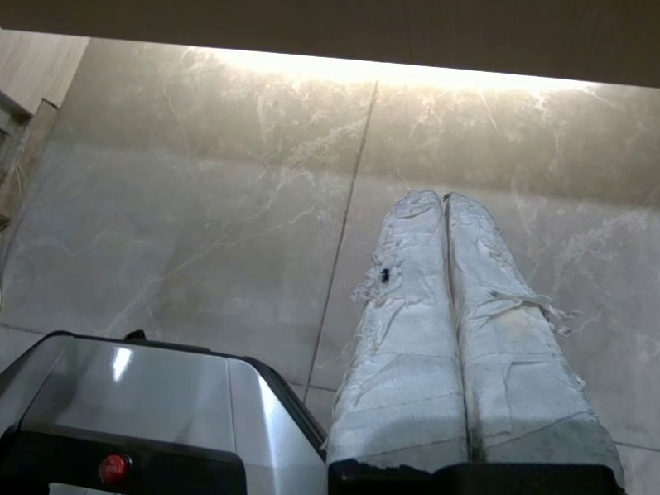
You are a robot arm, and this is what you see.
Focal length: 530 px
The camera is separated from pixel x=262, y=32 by 68.3 cm.
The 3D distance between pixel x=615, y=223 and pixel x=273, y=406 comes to 55.6 cm.
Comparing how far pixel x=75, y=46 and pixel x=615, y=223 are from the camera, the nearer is pixel x=615, y=223.
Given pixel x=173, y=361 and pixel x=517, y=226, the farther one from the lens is pixel x=517, y=226.
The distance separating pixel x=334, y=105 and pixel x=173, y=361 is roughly 53.3 cm.
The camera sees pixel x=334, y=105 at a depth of 91.9 cm.
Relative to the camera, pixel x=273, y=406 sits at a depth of 53.8 cm.
